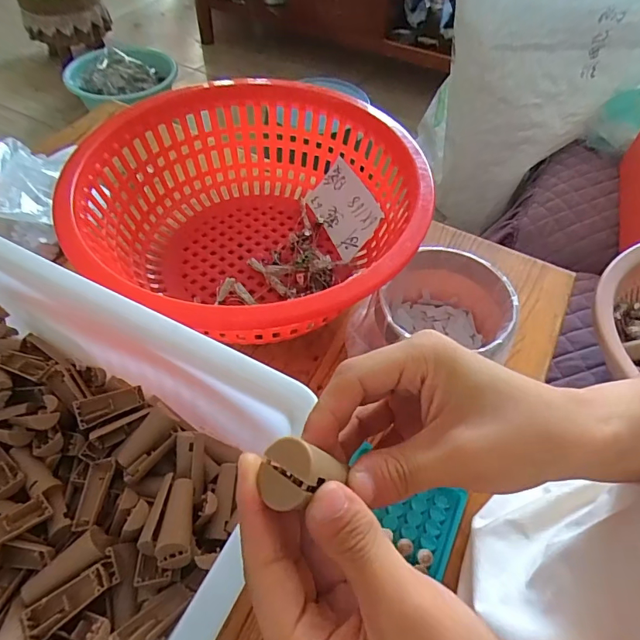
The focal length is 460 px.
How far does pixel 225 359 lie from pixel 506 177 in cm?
73.3

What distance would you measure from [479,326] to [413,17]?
68.92 inches

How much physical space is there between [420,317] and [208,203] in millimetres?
288

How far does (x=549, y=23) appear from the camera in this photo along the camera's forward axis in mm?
659

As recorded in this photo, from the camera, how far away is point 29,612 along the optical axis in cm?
27.3

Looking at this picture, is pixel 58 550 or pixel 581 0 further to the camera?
pixel 581 0

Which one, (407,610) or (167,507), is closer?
(407,610)

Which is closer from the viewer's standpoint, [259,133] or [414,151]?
[414,151]

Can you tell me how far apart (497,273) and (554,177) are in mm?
510

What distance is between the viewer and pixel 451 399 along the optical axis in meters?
0.18

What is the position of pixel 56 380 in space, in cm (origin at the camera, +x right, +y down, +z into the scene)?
(-20.9, 4.8, 36.7)

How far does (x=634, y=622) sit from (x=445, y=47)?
6.317 ft

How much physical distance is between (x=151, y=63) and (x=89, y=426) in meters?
1.54

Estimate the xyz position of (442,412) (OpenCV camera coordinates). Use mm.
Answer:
(48, 37, 183)

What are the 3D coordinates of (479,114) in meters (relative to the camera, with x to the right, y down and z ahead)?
(0.261, -0.337, 0.756)

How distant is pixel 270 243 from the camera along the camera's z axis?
52.3cm

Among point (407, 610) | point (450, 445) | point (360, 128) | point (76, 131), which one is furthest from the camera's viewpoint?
point (76, 131)

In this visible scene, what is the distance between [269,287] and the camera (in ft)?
1.58

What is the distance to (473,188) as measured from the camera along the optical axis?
2.911 feet

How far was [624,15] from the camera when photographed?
0.66m

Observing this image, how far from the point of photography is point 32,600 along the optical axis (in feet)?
0.92

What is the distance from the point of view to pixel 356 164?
516mm

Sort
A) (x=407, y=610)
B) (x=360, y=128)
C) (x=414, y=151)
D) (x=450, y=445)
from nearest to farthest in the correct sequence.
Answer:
1. (x=407, y=610)
2. (x=450, y=445)
3. (x=414, y=151)
4. (x=360, y=128)
